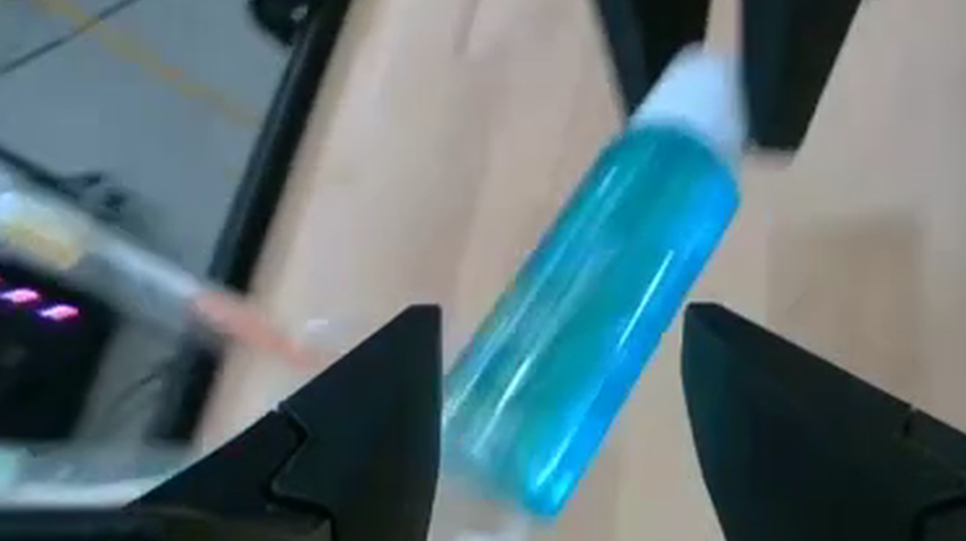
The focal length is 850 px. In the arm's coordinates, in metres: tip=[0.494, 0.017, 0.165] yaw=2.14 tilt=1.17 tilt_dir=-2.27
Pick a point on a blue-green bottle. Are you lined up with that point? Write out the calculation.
Blue-green bottle: at (545, 370)
Going straight down, the gripper lands at: (620, 382)
Offset right in the picture ≈ -0.008 m
Offset up in the picture ≈ 0.002 m
Picture right, in the arm's axes = (cos(yaw), sin(yaw)) = (cos(2.14), sin(2.14)) = (-0.539, 0.842)
Picture up, in the arm's axes = (-sin(yaw), cos(yaw)) = (-0.842, -0.539)
Move = offset right × picture right + offset up × picture up = -0.008 × (-0.539, 0.842) + 0.002 × (-0.842, -0.539) = (0.003, -0.008) m
Goal = tip + move = (0.494, 0.017) + (0.003, -0.008) = (0.497, 0.009) m
Length of the move = √(0.003² + (-0.008)²) = 0.009 m
Lined up (within 0.02 m)? 0.009 < 0.02, so yes
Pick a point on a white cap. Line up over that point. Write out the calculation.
White cap: at (691, 102)
Going straight down, the gripper lands at: (620, 382)
Offset right in the picture ≈ 0.018 m
Offset up in the picture ≈ 0.052 m
Picture right, in the arm's axes = (cos(yaw), sin(yaw)) = (cos(2.14), sin(2.14)) = (-0.539, 0.842)
Picture up, in the arm's axes = (-sin(yaw), cos(yaw)) = (-0.842, -0.539)
Move = offset right × picture right + offset up × picture up = 0.018 × (-0.539, 0.842) + 0.052 × (-0.842, -0.539) = (-0.053, -0.013) m
Goal = tip + move = (0.494, 0.017) + (-0.053, -0.013) = (0.441, 0.004) m
Length of the move = √((-0.053)² + (-0.013)²) = 0.055 m
Lined up to begin with (within 0.02 m)? 0.055 ≥ 0.02, so no
